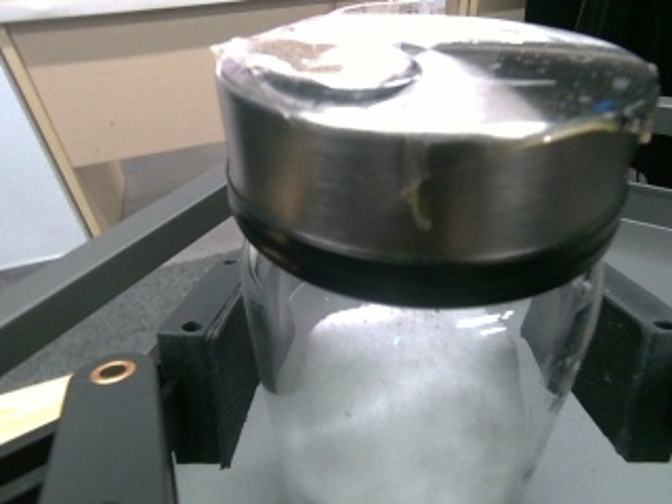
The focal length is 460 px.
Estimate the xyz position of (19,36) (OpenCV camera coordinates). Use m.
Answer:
(-0.704, -0.480, 1.045)

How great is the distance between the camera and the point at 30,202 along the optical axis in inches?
49.63

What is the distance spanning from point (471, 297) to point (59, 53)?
51.60 inches

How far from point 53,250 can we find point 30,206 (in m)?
0.16

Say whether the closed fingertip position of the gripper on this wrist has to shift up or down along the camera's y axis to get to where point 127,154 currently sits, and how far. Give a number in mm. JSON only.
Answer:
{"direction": "up", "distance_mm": 276}

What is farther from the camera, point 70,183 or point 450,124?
point 70,183

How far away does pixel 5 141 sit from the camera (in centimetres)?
115.1

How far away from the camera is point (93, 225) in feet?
4.46

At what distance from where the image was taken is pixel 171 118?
4.103 ft

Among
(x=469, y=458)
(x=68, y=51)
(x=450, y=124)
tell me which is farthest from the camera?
(x=68, y=51)

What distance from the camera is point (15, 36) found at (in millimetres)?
1042

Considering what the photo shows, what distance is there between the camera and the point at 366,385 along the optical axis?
68 millimetres

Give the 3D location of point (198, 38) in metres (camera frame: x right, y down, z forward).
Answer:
(-0.344, -0.536, 1.158)

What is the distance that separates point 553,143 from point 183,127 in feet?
4.42

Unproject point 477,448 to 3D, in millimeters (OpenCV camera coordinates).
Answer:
(23, 31, 72)

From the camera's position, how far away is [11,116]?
112.7cm

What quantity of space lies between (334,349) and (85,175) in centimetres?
146.9

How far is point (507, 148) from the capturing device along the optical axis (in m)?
0.05

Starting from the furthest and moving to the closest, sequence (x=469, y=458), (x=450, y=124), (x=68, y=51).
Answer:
(x=68, y=51) > (x=469, y=458) > (x=450, y=124)

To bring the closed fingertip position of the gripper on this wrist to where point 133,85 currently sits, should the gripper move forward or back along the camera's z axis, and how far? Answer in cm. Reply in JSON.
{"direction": "forward", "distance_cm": 106.0}

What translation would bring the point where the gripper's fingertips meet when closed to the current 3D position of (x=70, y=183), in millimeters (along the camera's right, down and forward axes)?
(-735, -193, 1154)

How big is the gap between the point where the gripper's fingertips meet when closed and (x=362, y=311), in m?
0.05

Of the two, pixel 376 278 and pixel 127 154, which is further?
pixel 127 154

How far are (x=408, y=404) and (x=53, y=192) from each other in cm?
143.8

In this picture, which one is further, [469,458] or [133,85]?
[133,85]

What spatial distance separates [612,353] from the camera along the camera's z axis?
81mm

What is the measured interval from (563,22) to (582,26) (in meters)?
0.06
